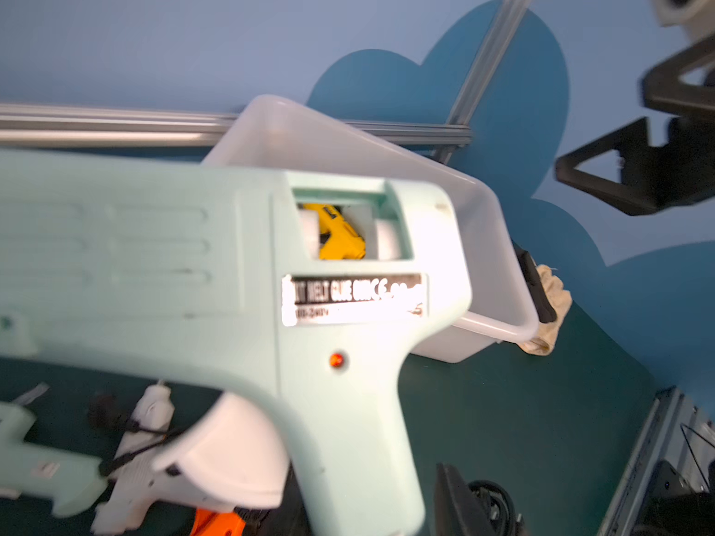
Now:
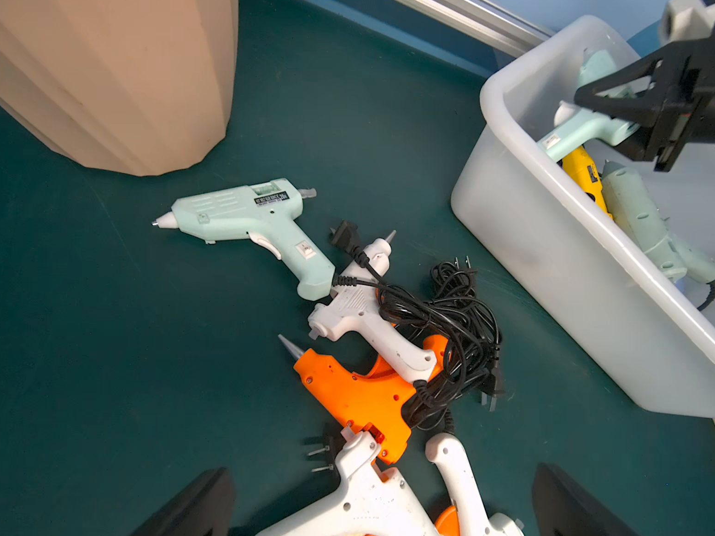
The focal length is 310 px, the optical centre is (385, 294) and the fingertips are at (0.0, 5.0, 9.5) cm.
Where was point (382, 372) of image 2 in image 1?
[204, 521]
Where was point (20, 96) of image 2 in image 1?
out of view
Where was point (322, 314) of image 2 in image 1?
[104, 516]
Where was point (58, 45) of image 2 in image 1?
out of view
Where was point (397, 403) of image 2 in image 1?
out of view
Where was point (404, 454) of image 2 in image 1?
out of view
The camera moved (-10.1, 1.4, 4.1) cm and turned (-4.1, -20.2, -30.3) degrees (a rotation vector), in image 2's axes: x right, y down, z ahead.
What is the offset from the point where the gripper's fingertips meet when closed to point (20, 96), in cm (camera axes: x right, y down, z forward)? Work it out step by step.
Same point in image 1: out of view, so can't triangulate
Depth ~ 16.8 cm
Right of the camera ~ -19.7 cm
Down from the camera ~ -10.2 cm
From the fingertips = (right, down, depth) - fingertips = (-19.7, -10.2, 16.8) - (0.0, 5.0, 9.5) = (-19.7, -15.2, 7.3) cm
Is that point where the fingertips would close? no
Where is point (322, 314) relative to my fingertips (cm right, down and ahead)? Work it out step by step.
Same point in image 1: (104, 516)
Lens distortion: small
Corrected for the turn = (104, 516) rotated by (4.1, 20.2, 30.3) degrees = (216, 336)
Parallax in x = 216 - 322 = -106 px
Pixels from centre = 216 - 385 = -169 px
Depth = (focal length * move right - pixels from centre * move ahead) / parallax = (310 * (-10.1) - (-169) * 4.1) / (-106) = (-3131 - (-692.9)) / (-106) = -2438.1 / (-106) = 23.0 cm
Right of the camera = (x - centre x) * depth / focal length = (322 - 385) * 23.0 / 310 = -4.7 cm
Down from the camera = (y - centre y) * depth / focal length = (314 - 294) * 23.0 / 310 = 1.5 cm
From the fingertips = (right, down, depth) - fingertips = (-4.7, 1.5, 23.0) - (0.0, 5.0, 9.5) = (-4.7, -3.5, 13.5) cm
Is that point where the fingertips would close? no
